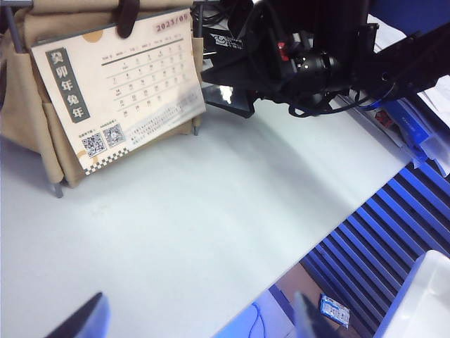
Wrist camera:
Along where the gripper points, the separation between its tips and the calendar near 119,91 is 23.4 centimetres.
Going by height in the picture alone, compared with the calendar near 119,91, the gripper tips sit lower.
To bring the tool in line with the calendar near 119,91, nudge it left.
